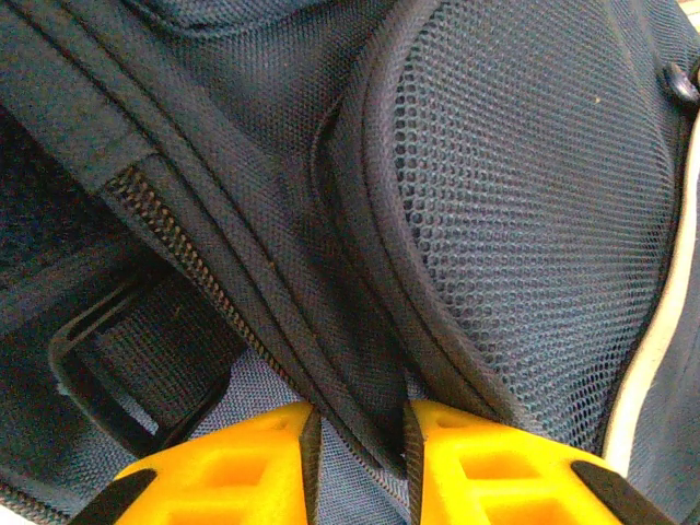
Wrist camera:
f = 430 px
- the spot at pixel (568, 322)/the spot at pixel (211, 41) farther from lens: The spot at pixel (568, 322)
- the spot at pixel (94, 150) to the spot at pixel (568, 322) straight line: 10.7 cm
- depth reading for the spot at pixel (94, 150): 7.2 cm
